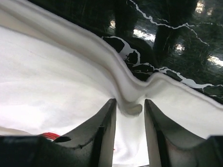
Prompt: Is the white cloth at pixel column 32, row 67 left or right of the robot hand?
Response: Left

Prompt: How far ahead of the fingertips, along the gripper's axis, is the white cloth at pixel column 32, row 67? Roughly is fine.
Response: 1 cm

